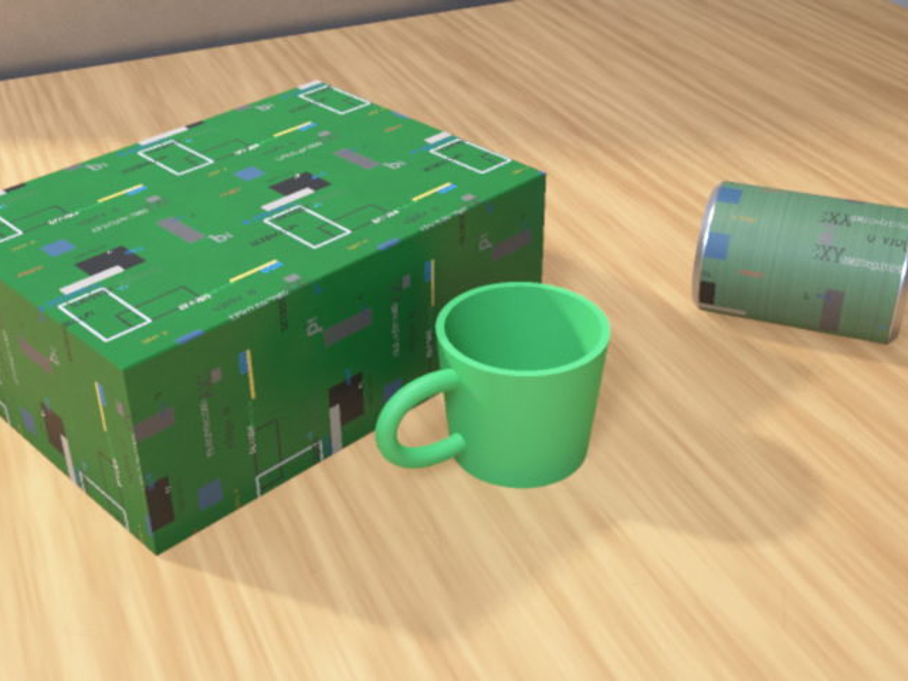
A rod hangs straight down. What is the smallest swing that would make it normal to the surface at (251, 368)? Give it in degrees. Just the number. 90
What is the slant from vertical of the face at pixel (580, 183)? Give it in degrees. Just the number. 90
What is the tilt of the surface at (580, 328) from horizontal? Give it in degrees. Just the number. 85
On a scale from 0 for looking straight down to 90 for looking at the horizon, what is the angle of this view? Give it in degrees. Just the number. 57
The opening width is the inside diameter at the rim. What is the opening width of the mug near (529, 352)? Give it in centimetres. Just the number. 7.3
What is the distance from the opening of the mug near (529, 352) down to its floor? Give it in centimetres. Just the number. 6.3
